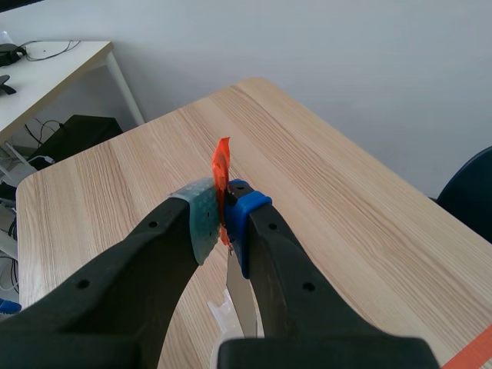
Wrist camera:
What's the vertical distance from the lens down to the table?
40.6 cm.

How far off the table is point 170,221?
33.4 cm.

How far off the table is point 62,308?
35.2 cm.

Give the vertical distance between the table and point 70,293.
35.0 cm.

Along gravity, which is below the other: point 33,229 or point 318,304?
Point 33,229.

